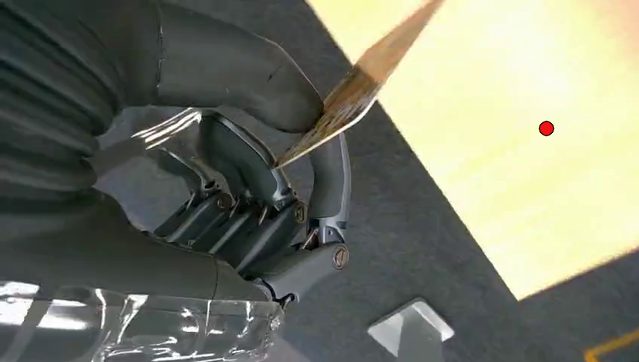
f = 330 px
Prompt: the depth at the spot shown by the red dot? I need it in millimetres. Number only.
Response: 443

